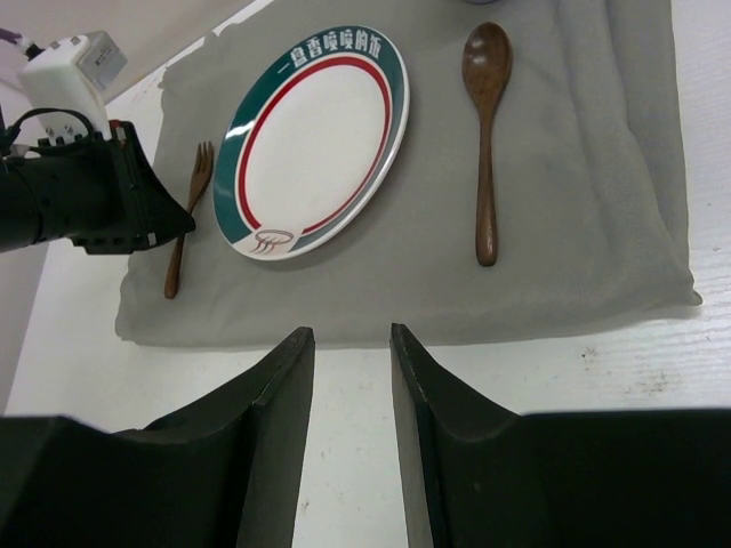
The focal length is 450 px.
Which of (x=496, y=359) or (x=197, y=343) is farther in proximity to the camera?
(x=197, y=343)

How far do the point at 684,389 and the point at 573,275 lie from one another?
0.223ft

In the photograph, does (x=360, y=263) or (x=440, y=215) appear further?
(x=360, y=263)

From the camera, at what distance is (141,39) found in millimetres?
597

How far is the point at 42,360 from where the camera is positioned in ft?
1.897

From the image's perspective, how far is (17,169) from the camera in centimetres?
27.6

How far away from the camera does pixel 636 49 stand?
23.6 centimetres

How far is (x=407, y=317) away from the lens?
27.5 cm

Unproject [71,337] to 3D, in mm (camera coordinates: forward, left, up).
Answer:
(550, 365, -74)

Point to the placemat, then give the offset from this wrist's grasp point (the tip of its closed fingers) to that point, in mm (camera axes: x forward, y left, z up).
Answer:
[571,171], offset (81, -110, 73)

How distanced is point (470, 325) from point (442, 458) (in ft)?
0.689

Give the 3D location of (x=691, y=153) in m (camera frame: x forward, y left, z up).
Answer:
(0.221, -0.160, 0.061)

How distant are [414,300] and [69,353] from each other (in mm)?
480

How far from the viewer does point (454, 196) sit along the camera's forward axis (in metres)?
0.279

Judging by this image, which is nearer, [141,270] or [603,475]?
[603,475]

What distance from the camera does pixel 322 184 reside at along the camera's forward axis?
0.346m

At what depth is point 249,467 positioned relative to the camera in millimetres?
70

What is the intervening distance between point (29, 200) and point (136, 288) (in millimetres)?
182

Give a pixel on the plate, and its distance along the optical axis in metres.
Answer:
[314,137], 0.367 metres
